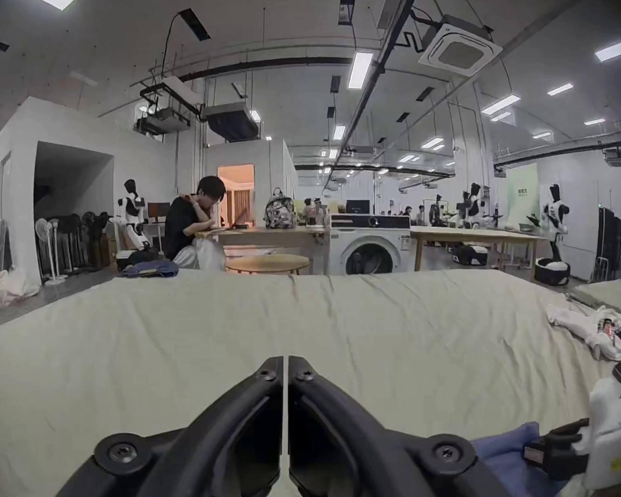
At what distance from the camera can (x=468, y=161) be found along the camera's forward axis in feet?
17.922

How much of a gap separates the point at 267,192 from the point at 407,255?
537.3 cm

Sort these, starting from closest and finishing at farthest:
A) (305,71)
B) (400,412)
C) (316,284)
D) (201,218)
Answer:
(400,412)
(316,284)
(201,218)
(305,71)

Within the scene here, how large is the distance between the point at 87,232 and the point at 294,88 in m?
7.145

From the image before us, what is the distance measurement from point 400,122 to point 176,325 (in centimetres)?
1023.9

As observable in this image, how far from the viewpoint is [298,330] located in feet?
1.702

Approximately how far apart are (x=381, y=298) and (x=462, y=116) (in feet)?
24.623

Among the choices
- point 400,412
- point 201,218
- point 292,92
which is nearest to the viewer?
point 400,412

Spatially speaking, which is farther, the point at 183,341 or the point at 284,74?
the point at 284,74

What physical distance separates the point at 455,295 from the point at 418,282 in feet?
0.626

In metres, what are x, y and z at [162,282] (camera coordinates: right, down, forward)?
(-0.586, 0.135, 0.788)

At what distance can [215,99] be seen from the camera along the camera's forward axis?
5875mm

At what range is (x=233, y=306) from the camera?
62.9cm

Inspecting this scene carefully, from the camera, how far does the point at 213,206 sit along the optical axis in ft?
5.539

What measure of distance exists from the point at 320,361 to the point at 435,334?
290mm

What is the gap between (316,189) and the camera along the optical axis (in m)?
8.643

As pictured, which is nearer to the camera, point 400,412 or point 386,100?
point 400,412

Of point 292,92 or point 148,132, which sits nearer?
point 148,132

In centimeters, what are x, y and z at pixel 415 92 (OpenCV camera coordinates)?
(375.5, -530.9, 632.0)

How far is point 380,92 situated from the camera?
6542 mm

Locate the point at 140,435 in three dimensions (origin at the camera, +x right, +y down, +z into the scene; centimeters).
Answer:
(-20.7, 24.0, 17.1)

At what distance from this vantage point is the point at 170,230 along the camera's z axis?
60.53 inches

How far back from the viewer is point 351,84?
3786mm
